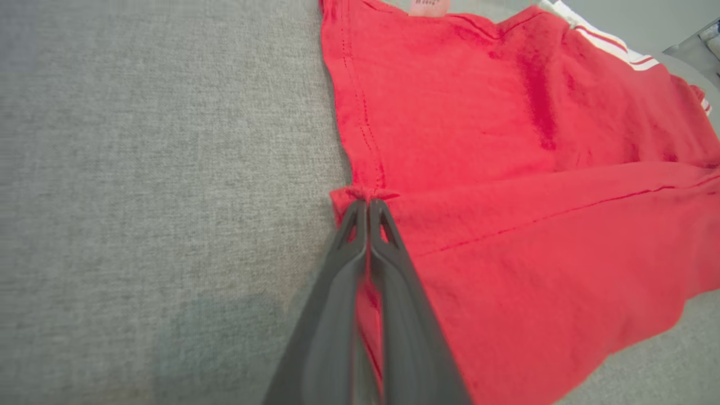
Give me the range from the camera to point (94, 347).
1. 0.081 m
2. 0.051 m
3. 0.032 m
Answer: 1. 0.081 m
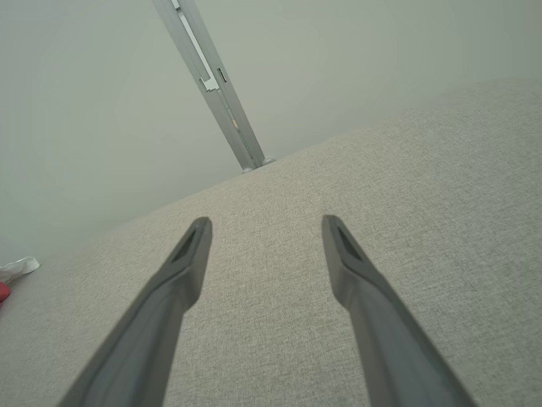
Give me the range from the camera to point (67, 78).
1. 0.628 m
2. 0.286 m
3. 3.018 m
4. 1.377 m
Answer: 1. 0.628 m
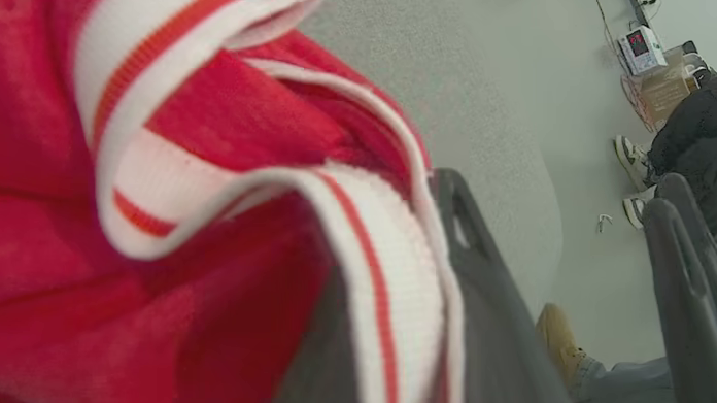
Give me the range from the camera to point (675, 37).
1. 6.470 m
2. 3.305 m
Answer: 2. 3.305 m
